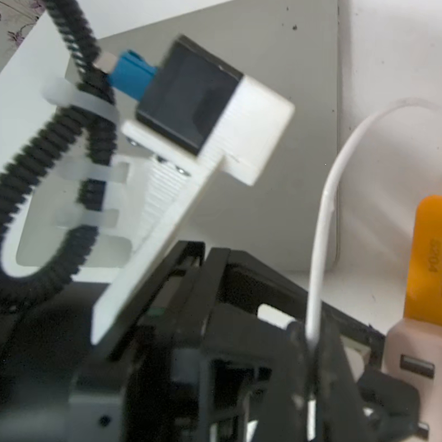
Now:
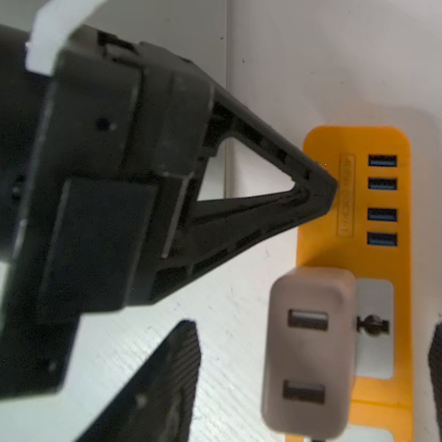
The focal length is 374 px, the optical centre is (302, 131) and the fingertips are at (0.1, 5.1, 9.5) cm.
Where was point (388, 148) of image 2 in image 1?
out of view
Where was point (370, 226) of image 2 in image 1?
out of view
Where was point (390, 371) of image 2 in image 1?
out of view
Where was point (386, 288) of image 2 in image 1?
out of view
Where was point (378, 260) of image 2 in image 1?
out of view
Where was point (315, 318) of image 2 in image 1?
[423, 366]
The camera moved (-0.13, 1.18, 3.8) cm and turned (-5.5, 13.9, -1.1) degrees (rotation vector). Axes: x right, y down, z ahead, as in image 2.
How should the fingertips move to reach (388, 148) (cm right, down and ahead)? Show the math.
In image 1: out of view, so can't triangulate
Estimated depth ≈ 17.1 cm
Right of the camera = (x - centre x) · depth / focal length = (388 - 302) · 17.1 / 374 = 3.9 cm
Down from the camera = (y - centre y) · depth / focal length = (148 - 131) · 17.1 / 374 = 0.8 cm
From the fingertips = (right, down, depth) - fingertips = (3.9, 0.8, 17.1) - (0.1, 5.1, 9.5) = (3.8, -4.3, 7.6) cm
Between the fingers? no
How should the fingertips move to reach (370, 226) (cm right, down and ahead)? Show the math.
In image 1: out of view, so can't triangulate
Estimated depth ≈ 16.4 cm
Right of the camera ≈ 3.0 cm
Down from the camera ≈ 3.9 cm
From the fingertips = (right, down, depth) - fingertips = (3.0, 3.9, 16.4) - (0.1, 5.1, 9.5) = (2.9, -1.2, 6.9) cm
Between the fingers? no
